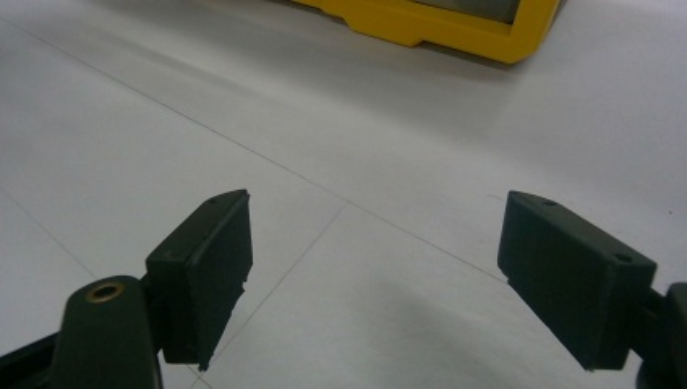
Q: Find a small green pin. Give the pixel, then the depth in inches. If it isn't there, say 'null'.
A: null
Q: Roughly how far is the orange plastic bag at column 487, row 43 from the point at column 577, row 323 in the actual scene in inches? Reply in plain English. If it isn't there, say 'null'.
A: null
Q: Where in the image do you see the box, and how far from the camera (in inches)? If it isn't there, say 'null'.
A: column 438, row 25, 8.8 inches
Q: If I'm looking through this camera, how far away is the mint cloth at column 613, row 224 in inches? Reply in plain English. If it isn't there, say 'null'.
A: null
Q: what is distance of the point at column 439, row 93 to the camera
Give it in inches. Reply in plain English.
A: In this image, the depth of the point at column 439, row 93 is roughly 8.6 inches.
